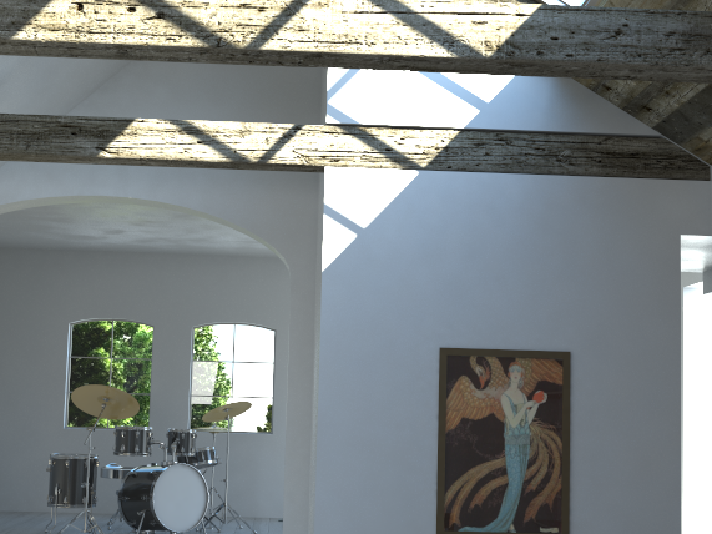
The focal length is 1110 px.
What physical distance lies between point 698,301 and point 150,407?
601 centimetres

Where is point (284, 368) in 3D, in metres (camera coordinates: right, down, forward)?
(-0.81, 1.15, 12.51)

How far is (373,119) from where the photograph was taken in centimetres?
632

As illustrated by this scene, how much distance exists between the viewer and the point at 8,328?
12357 mm

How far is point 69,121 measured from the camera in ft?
20.4

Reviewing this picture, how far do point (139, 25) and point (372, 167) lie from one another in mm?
2263

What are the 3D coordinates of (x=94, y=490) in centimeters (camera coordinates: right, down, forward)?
(-240, 206, 1004)

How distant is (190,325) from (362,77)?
6.67 meters

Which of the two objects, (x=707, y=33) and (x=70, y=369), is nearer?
(x=707, y=33)

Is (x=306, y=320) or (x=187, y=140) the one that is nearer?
(x=187, y=140)

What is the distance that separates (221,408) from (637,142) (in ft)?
17.9

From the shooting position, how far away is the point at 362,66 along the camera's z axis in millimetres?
4487

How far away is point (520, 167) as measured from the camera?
6.36m

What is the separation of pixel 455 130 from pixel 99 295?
7.11 m

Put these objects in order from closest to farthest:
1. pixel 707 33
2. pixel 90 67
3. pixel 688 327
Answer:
1. pixel 707 33
2. pixel 90 67
3. pixel 688 327

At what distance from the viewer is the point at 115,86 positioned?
754cm

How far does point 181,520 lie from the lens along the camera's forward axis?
32.8 feet

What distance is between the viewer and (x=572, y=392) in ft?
20.3

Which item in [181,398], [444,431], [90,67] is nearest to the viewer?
[444,431]

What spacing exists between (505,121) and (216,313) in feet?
22.2

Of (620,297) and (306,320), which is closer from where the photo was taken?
(620,297)

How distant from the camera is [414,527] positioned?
6044 mm

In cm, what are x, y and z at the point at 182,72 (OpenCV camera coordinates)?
(-119, -133, 759)
